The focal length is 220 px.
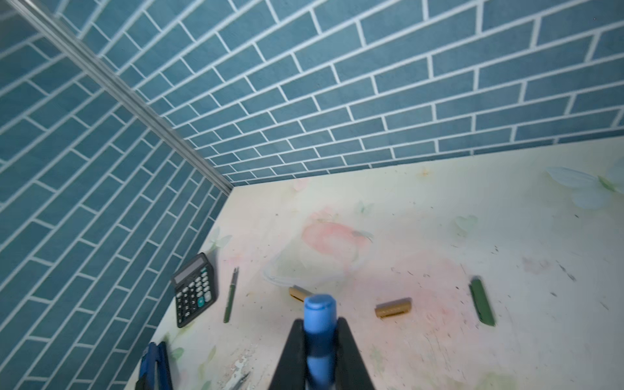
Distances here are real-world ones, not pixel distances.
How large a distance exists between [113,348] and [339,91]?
801 millimetres

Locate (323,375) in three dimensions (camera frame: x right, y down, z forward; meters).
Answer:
(0.002, 0.060, 0.082)

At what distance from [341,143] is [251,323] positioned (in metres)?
0.435

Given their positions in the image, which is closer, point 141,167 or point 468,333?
point 468,333

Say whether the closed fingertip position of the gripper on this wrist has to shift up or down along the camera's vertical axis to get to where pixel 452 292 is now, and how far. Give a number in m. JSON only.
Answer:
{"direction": "down", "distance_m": 0.077}

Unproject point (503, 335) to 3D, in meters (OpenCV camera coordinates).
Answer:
(0.247, 0.162, 0.290)

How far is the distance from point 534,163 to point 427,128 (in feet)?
0.614

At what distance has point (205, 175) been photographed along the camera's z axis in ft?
2.585

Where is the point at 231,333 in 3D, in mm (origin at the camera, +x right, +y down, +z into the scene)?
(-189, 264, 480)

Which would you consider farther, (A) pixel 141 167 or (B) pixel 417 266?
(A) pixel 141 167

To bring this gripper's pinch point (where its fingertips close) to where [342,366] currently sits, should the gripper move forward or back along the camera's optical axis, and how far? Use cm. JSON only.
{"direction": "back", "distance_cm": 2.6}

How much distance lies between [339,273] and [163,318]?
583 mm

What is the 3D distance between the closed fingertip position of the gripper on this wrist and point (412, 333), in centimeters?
31.2

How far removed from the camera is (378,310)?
0.365 meters

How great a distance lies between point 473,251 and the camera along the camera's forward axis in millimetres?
360

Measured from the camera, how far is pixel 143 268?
24.47 inches

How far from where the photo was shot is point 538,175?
378 mm

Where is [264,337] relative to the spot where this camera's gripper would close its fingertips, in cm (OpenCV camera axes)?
(-10.5, 19.9, 34.5)

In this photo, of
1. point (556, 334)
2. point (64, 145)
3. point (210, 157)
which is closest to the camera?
point (556, 334)

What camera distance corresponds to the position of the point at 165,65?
0.499 metres

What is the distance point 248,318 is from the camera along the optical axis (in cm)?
48.2

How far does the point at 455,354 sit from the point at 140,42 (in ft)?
2.585

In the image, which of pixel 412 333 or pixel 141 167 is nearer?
pixel 412 333

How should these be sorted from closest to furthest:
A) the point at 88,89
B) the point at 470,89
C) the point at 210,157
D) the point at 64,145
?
the point at 470,89 → the point at 64,145 → the point at 88,89 → the point at 210,157

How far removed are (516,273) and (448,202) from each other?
146 millimetres

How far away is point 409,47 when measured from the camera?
34.5cm

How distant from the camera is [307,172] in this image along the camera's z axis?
664 mm
